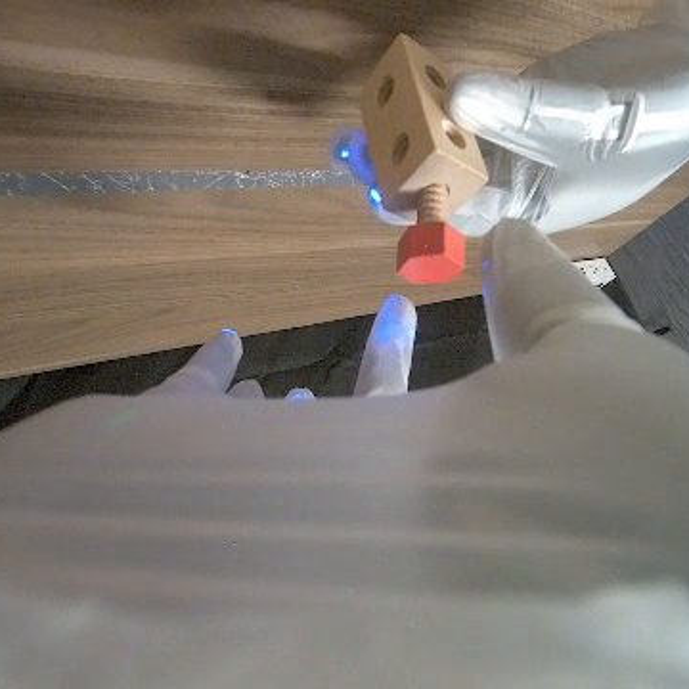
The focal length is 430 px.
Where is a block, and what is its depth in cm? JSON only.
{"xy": [408, 77], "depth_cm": 15.9}
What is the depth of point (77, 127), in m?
0.251
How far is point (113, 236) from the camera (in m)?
0.334
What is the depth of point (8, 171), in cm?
25.9
